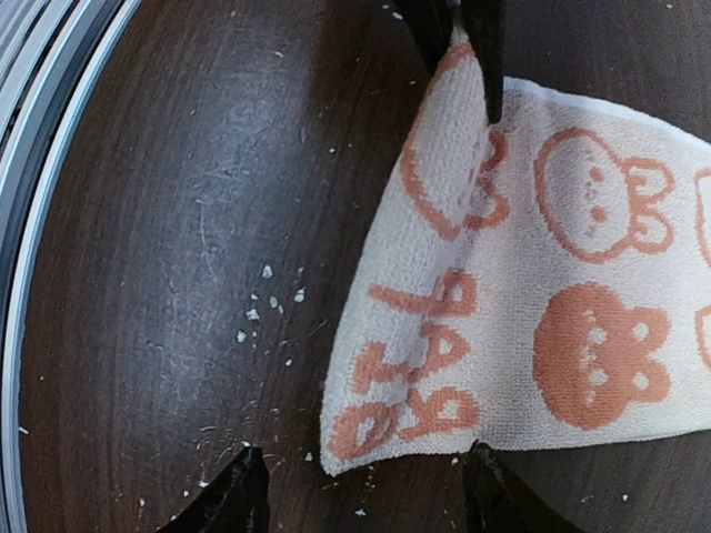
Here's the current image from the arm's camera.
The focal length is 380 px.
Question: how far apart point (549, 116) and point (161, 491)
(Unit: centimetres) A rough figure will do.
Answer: 21 centimetres

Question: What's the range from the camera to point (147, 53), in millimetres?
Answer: 129 millimetres

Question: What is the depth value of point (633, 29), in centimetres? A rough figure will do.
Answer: 14 centimetres

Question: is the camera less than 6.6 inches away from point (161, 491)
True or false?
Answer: true

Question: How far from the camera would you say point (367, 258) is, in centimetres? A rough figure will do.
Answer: 9 centimetres

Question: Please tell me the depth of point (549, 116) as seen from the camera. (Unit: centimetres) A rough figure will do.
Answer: 12 centimetres

